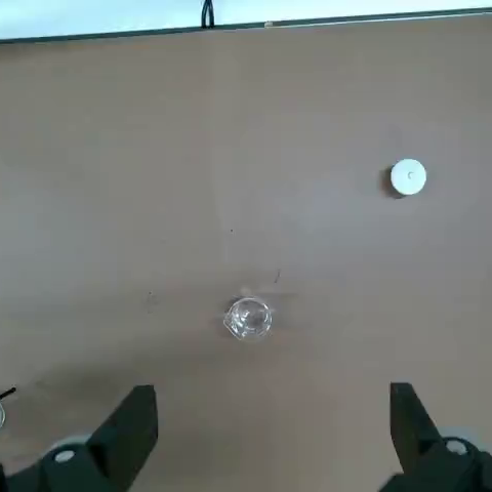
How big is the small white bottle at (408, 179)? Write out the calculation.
Real span ~ 5.2 cm
Opposite edges: (408, 159), (408, 195)
Span in the image = 195 - 159 = 36 px
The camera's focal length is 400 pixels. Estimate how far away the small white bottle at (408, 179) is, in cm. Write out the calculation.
Depth = focal length * real span / span in the image = 400 * 5.2 / 36 = 57.8 cm
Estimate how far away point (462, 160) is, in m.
0.61
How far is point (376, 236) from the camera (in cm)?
60.5
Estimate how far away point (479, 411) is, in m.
0.61
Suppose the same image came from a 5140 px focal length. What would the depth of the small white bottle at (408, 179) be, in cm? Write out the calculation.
Depth = focal length * real span / span in the image = 5140 * 5.2 / 36 = 742.4 cm
